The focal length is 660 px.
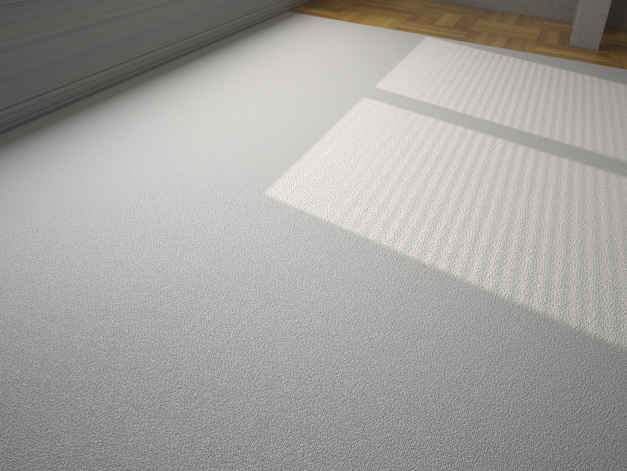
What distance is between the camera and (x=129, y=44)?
3.14 meters

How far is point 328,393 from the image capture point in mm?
1519

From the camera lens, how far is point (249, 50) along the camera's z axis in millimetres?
3856

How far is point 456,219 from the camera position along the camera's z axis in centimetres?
227

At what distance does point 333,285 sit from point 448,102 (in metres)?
1.79

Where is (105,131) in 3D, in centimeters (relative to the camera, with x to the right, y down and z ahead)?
(-84, -42, 266)

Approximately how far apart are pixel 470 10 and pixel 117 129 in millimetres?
3891

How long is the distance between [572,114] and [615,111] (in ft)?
0.94

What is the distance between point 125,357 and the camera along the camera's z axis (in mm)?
1564

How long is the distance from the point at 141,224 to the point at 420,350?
37.4 inches

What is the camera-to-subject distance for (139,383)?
1497 millimetres

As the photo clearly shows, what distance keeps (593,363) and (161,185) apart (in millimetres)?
1458

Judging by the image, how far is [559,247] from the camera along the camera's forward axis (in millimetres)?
2159

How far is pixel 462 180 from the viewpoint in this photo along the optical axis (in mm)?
2536

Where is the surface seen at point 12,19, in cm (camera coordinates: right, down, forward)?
(-113, -81, 242)

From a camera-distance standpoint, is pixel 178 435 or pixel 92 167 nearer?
pixel 178 435

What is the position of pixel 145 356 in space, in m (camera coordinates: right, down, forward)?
(-0.39, 0.28, 1.57)

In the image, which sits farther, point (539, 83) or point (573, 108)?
point (539, 83)

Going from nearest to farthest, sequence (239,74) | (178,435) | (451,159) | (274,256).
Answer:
(178,435) → (274,256) → (451,159) → (239,74)

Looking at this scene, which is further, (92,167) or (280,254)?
(92,167)

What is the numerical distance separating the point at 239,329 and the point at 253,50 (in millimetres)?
2562

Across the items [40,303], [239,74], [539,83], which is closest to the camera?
[40,303]

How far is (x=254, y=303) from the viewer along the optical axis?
5.82 feet
